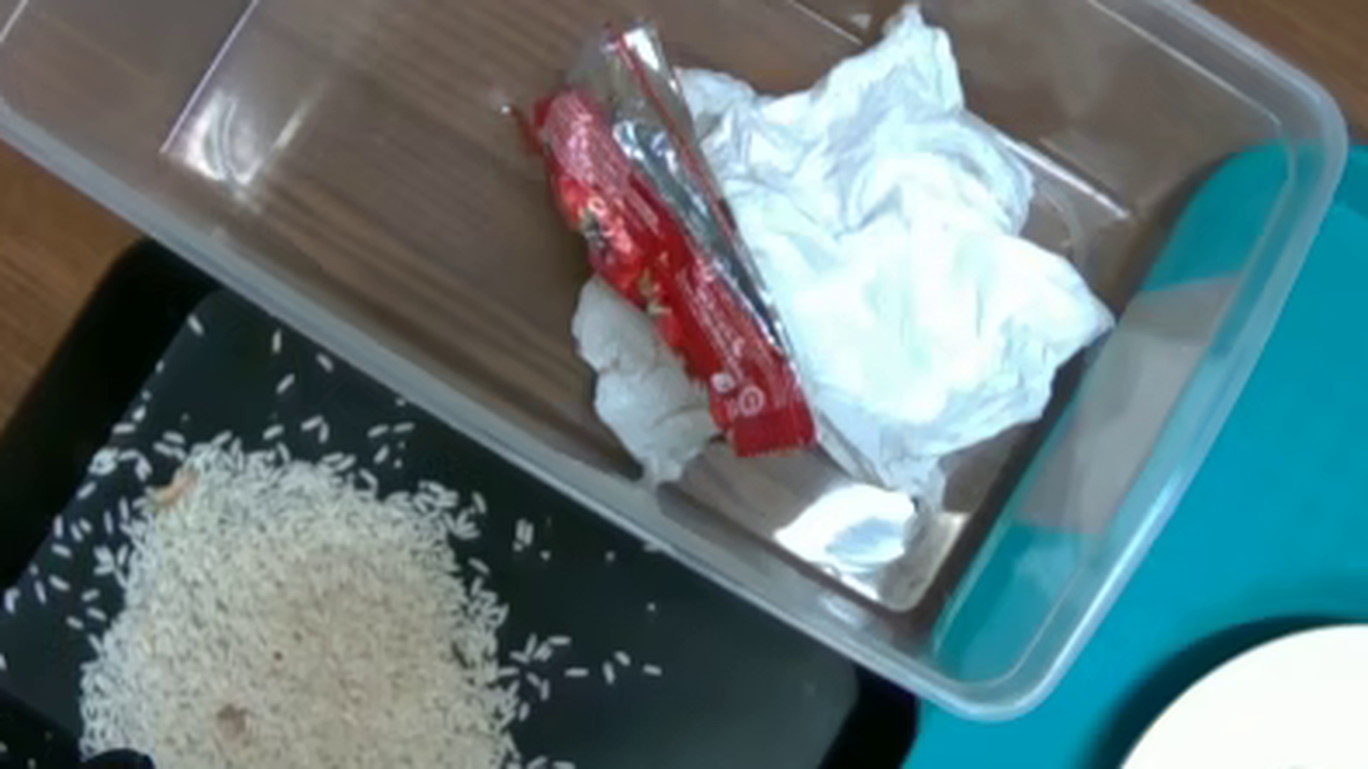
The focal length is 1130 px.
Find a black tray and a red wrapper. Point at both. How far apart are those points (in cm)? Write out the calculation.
Black tray: at (767, 732), depth ~ 36.3 cm
Red wrapper: at (614, 126), depth ~ 32.2 cm
Offset across the image ~ 19.0 cm
Depth offset = 36.3 - 32.2 = 4.1 cm
Distance = sqrt(offset across the image**2 + depth offset**2) = sqrt(19.0**2 + 4.1**2) = 19.4 cm
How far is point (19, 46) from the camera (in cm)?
28.2
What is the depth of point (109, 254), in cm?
36.2
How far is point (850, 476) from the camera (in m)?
0.361
